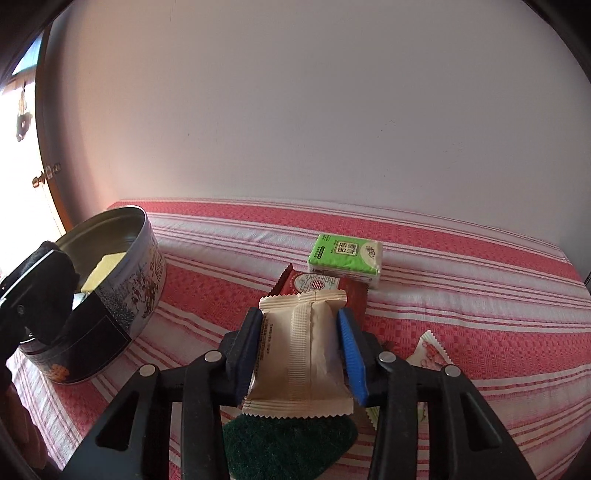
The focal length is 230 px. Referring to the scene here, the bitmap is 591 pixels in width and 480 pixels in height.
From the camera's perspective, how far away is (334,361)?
86 millimetres

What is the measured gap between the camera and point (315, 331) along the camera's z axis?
95mm

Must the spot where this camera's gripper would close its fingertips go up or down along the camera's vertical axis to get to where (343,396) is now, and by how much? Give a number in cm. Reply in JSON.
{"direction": "down", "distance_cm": 2.2}

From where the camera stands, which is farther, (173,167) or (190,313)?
(173,167)

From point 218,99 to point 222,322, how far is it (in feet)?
1.145

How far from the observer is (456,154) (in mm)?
256

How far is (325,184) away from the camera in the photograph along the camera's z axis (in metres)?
0.355

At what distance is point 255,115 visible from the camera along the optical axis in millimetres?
310

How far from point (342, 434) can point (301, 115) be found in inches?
14.21

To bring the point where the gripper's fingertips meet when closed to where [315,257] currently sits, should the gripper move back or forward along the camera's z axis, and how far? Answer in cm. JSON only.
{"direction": "forward", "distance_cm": 7.1}

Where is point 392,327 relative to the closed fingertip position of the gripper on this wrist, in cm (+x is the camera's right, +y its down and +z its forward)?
(7.3, 2.2, 3.3)

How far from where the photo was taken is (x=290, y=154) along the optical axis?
1.110 ft

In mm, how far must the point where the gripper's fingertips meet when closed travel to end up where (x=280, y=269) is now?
104

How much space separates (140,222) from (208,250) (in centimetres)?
11.3

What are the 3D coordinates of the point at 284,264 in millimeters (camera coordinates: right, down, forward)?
(-14, 11, 237)

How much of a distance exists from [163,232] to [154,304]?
0.544 feet

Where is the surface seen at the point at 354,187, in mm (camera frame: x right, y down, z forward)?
(90, -106, 344)

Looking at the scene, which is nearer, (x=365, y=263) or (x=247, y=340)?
(x=247, y=340)

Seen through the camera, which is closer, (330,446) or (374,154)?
(330,446)

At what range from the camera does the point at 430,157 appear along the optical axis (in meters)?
0.274

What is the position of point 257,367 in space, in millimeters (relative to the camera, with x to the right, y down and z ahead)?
(-18, 51, 92)

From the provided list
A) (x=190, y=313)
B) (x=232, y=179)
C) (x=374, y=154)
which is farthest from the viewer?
(x=232, y=179)

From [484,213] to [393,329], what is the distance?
304mm

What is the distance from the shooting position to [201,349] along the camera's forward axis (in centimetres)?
15.4

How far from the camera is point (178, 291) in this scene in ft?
0.683

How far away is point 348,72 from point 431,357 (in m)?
0.340

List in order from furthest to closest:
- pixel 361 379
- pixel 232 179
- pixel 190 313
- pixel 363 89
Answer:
1. pixel 232 179
2. pixel 363 89
3. pixel 190 313
4. pixel 361 379
